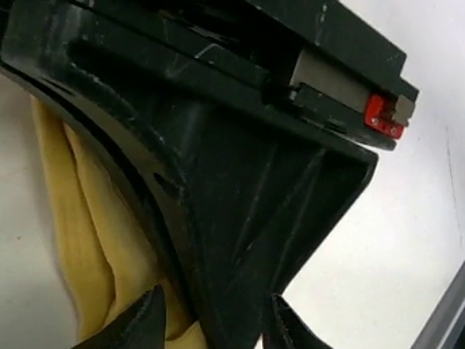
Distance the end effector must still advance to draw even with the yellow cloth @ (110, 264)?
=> 17 mm
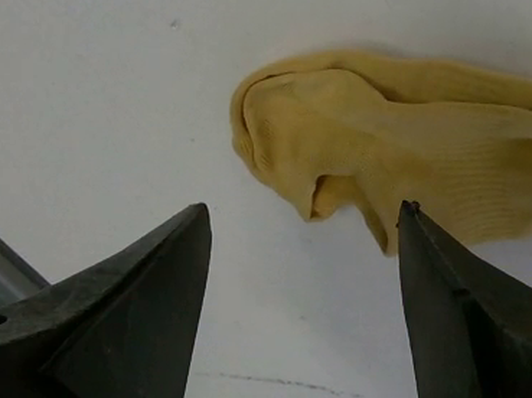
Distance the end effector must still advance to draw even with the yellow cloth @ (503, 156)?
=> 37 mm
